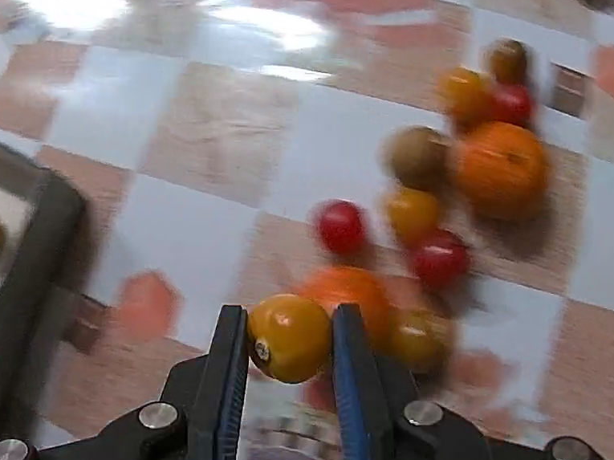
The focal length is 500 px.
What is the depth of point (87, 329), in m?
0.21
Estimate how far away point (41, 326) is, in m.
0.21
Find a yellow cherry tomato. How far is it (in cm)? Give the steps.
Location: (290, 339)
Opposite edges: (289, 293), (289, 383)
Size in the image = 383 − 293 = 90 px
True size ≈ 2.1 cm
Distance = focal length × true size ÷ size in the image = 500 × 2.1 ÷ 90 = 11.7 cm
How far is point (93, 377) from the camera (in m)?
0.20
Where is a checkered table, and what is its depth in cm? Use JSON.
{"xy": [218, 49], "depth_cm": 23.9}
